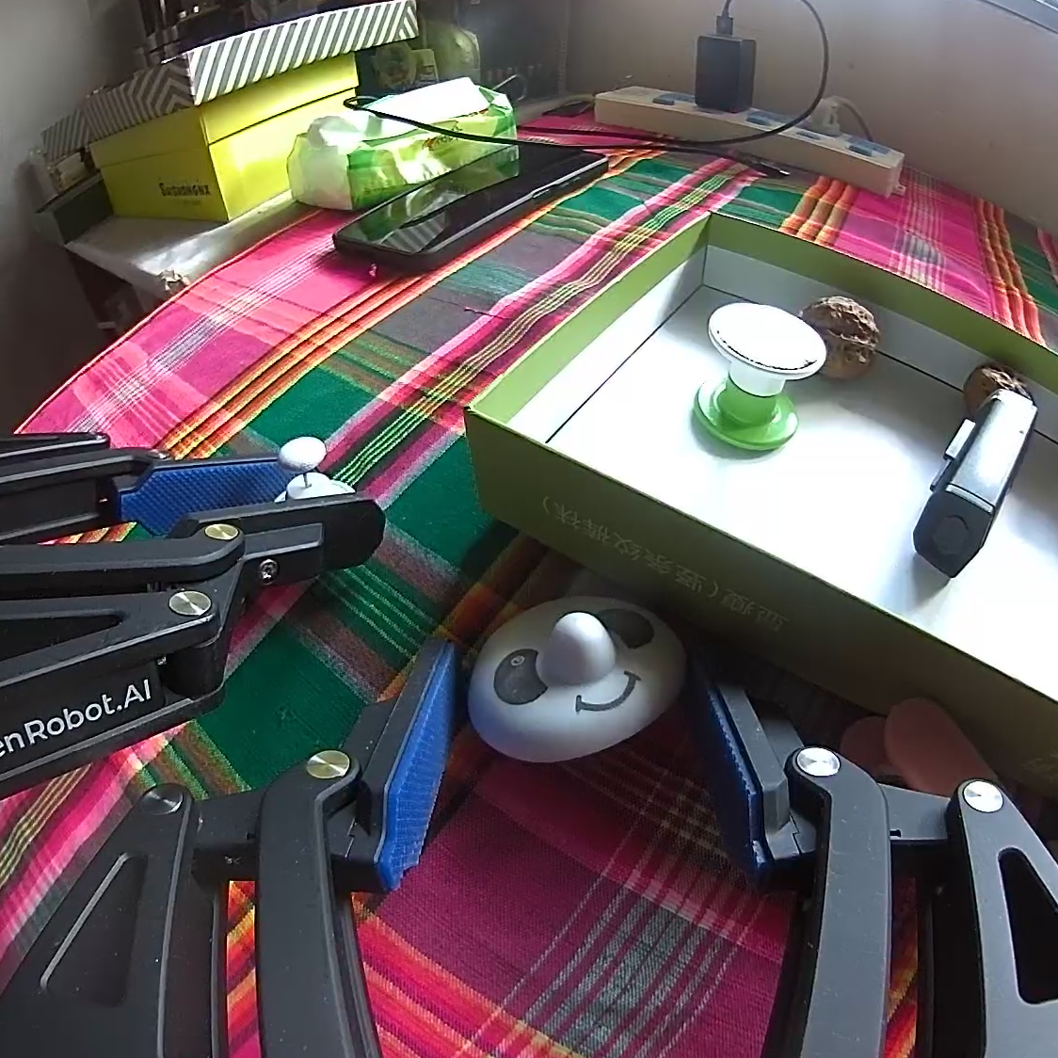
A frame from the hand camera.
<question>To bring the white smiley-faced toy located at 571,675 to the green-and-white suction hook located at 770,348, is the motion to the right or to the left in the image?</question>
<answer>Right.</answer>
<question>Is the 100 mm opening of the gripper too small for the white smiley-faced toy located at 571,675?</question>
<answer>Nope.</answer>
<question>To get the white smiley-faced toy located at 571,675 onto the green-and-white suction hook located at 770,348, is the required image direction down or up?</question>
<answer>Up.</answer>
